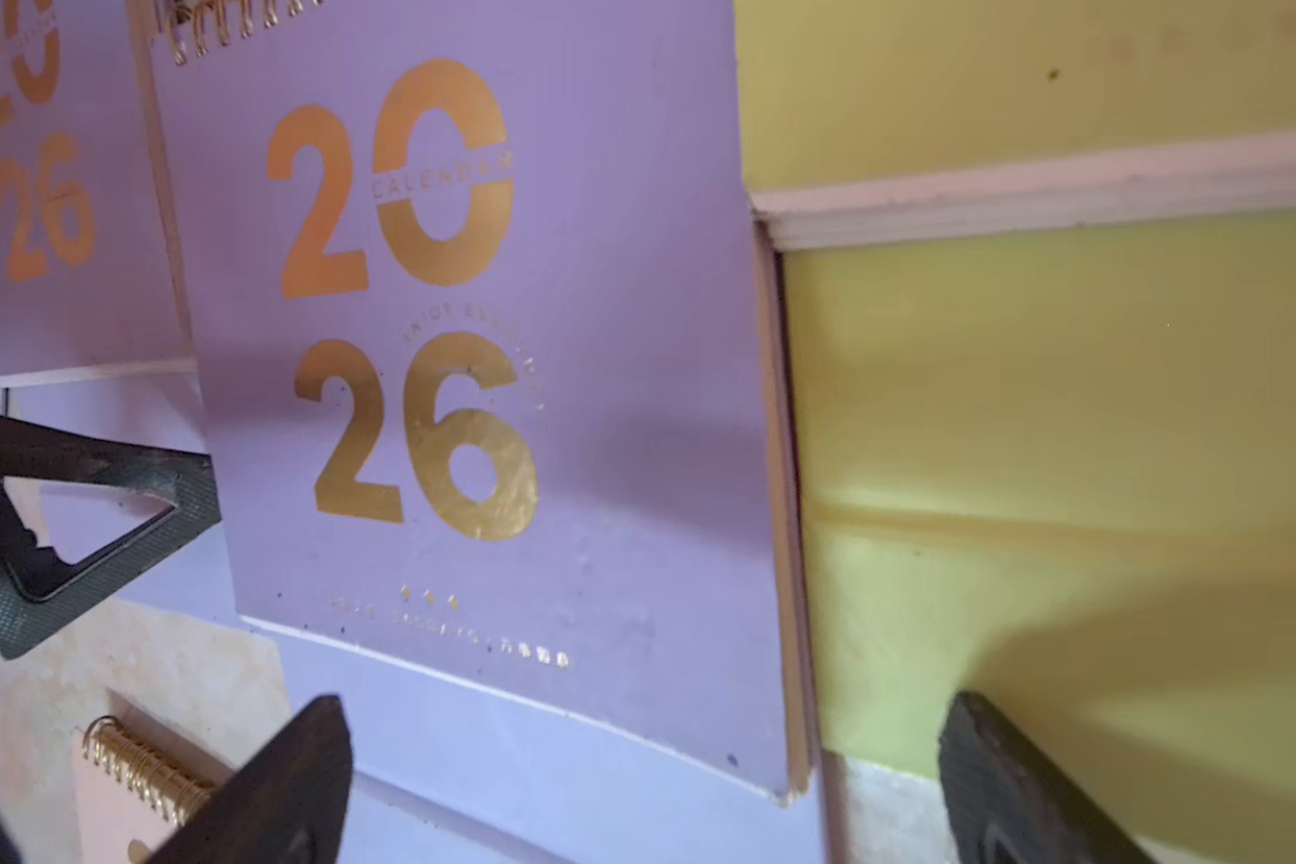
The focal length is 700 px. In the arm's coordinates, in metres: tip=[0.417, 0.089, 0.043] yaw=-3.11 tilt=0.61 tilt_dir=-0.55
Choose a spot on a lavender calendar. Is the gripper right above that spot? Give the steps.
Lavender calendar: at (463, 211)
Going straight down, the gripper lands at: (698, 672)
Gap right in the picture ≈ -0.046 m
Gap up in the picture ≈ 0.067 m
Picture right, in the arm's axes = (cos(yaw), sin(yaw)) = (cos(-3.11), sin(-3.11)) = (-1.000, -0.032)
Picture up, in the arm's axes = (-sin(yaw), cos(yaw)) = (0.032, -1.000)
Move = gap right * picture right + gap up * picture up = -0.046 * (-1.000, -0.032) + 0.067 * (0.032, -1.000) = (0.048, -0.066) m
New position = tip + move = (0.417, 0.089) + (0.048, -0.066) = (0.465, 0.023) m
Distance to move = sqrt(0.048^2 + (-0.066)^2) = 0.082 m
Lined up (within 0.02 m)? 0.082 >= 0.02, so no
